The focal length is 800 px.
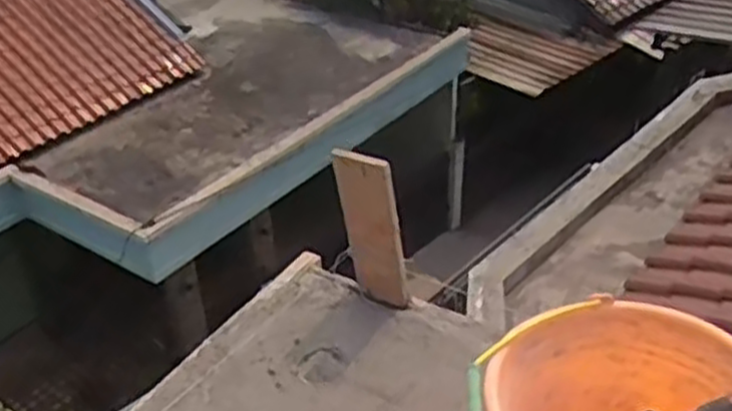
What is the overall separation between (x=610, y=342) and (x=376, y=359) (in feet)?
1.178

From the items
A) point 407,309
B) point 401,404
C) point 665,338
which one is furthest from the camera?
point 407,309

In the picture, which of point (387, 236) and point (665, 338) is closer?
point (665, 338)

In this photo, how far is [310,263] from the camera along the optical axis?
4.313 ft

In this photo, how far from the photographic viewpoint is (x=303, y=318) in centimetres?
121.1

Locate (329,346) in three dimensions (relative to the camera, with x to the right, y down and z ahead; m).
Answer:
(-0.054, 0.208, 1.179)

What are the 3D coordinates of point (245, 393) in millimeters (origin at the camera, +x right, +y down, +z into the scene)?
(-165, 256, 1089)

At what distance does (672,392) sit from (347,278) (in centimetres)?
53.4

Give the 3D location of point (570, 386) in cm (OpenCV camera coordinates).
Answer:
(24.7, 22.0, 96.8)

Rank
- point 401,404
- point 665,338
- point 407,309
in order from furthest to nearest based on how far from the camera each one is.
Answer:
point 407,309
point 401,404
point 665,338

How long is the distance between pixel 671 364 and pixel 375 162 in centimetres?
44.6

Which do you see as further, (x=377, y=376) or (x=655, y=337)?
(x=377, y=376)

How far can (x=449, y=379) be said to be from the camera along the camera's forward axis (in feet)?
3.659

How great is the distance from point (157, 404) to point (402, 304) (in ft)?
1.267

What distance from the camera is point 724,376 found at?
88.0cm

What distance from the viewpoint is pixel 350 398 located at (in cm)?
110.3

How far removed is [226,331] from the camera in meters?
1.181

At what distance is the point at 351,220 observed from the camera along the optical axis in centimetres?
119.1

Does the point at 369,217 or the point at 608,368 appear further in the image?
the point at 369,217

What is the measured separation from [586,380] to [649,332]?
4.14 inches

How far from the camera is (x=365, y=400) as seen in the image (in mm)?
1097

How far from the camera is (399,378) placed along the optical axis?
3.674 ft

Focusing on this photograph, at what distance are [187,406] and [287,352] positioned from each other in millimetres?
162
